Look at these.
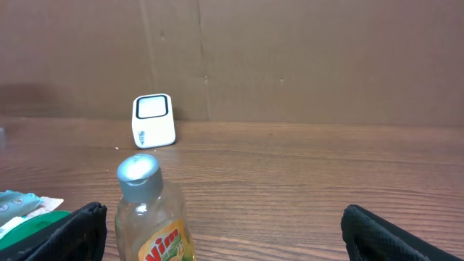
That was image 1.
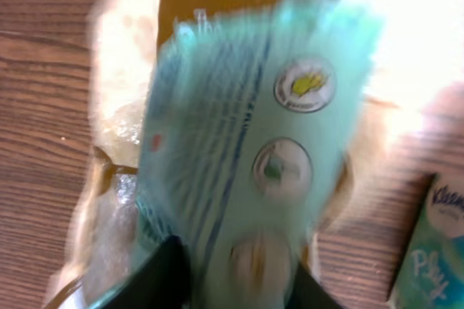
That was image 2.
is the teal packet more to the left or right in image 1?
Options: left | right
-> left
